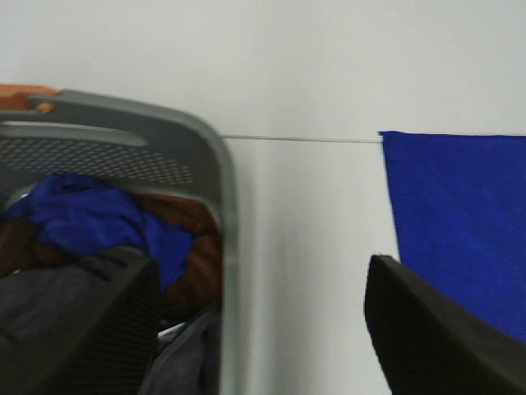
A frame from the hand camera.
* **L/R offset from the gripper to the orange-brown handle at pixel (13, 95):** left: 16.0 centimeters
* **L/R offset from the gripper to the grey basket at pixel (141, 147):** left: 9.9 centimeters
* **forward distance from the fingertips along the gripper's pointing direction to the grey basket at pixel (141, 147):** 23.4 centimeters
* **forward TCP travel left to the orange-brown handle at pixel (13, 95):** 17.2 centimeters
